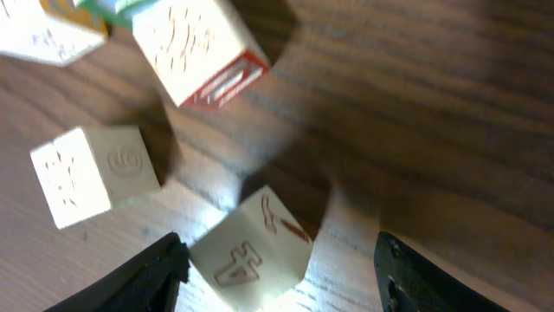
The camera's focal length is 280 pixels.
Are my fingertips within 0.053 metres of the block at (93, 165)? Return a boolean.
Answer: false
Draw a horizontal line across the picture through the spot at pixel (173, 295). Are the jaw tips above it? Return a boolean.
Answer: true
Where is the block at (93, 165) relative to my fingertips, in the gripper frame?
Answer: 0.068 metres left; 0.024 metres up; 0.021 metres forward
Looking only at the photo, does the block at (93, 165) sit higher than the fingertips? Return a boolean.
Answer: true
